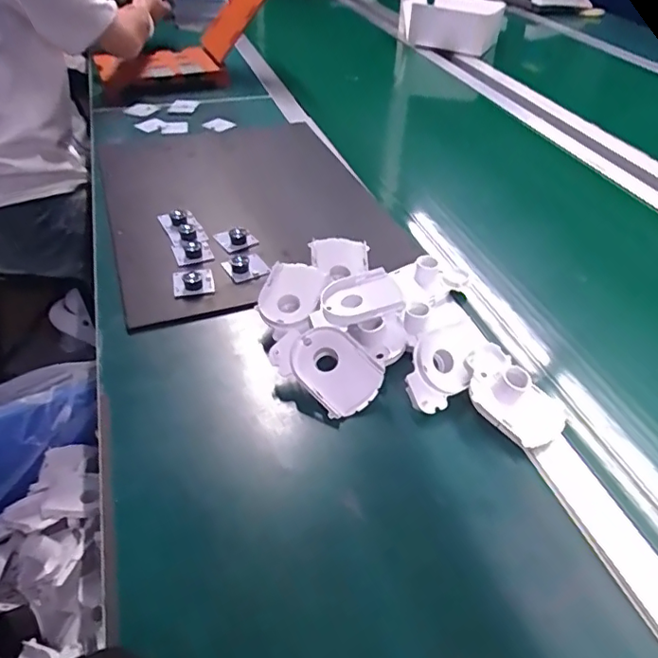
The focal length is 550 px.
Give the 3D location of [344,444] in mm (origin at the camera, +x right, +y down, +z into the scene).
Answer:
(14, 104, 492)

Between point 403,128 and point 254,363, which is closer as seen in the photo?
point 254,363

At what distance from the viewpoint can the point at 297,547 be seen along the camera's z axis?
1.481ft

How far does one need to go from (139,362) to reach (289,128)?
610 millimetres

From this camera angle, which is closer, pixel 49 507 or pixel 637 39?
pixel 49 507

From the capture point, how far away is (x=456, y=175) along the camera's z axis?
1407 millimetres

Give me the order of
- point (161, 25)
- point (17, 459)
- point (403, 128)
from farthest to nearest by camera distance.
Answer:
point (403, 128)
point (161, 25)
point (17, 459)

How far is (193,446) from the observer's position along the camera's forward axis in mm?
477

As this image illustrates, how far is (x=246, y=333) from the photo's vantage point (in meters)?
0.597

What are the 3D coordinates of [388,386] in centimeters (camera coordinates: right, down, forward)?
(5.6, 5.4, 51.2)

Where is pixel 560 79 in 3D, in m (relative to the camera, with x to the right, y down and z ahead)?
(0.801, -0.866, 1.893)

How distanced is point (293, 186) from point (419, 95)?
484 mm

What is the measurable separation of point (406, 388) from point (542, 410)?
4.97 inches

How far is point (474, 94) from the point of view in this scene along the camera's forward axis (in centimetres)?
129.0

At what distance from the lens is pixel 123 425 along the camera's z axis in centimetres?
48.6

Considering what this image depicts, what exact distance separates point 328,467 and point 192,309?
241 mm

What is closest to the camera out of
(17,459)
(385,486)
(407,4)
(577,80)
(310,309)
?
(385,486)

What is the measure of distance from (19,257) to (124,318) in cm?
63.7

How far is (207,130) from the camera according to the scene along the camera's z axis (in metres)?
0.941

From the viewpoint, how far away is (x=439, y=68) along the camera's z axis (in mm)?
1307

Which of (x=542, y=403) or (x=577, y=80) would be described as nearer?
(x=542, y=403)

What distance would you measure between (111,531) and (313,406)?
195 millimetres

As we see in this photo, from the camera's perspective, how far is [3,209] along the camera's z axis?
3.243 feet
